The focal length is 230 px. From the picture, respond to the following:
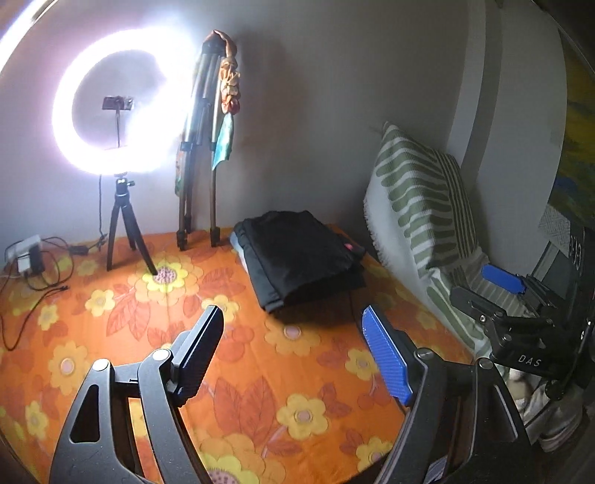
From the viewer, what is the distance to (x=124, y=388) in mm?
55

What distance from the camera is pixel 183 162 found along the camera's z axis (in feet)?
1.368

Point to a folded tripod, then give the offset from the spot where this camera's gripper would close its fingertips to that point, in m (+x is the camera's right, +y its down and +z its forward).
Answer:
(214,137), offset (-0.163, -0.259, 0.281)

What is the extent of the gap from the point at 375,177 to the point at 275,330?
568mm

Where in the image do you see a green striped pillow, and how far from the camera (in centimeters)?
(420, 200), 60.2 centimeters

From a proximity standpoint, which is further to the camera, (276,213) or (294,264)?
(276,213)

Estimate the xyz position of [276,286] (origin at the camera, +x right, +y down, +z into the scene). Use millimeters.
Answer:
(-29, 66, 382)

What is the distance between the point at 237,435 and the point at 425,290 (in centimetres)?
60.5

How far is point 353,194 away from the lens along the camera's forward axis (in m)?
0.783

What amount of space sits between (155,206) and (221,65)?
36.9 centimetres

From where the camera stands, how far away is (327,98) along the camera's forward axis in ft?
1.761

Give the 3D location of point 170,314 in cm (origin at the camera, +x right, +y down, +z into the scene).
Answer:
(-21.9, 11.9, 35.4)

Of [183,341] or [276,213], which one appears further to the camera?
[276,213]

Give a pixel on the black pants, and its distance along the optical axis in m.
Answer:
[299, 258], 0.434 m

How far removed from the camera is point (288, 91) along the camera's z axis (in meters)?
0.486

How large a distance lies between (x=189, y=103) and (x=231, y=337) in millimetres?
444

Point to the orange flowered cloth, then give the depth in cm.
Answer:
(123,336), 28.3 cm

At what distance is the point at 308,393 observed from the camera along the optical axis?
290 millimetres

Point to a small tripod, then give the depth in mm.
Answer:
(122, 197), 333 mm

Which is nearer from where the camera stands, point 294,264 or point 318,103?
point 294,264

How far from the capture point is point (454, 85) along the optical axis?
677mm

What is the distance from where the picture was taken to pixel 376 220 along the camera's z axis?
69.7cm

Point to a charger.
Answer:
(33, 257)
